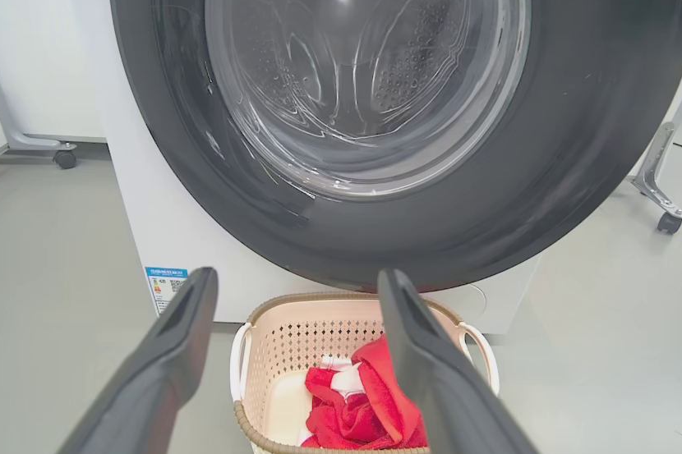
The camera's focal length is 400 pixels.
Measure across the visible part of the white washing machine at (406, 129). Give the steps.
Real size ≈ 51.8 cm
Edges: (106, 129), (654, 129)
Size in the image = 654 − 106 = 548 px
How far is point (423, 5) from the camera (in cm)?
41.5
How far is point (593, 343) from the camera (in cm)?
65.5
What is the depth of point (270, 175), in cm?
47.0
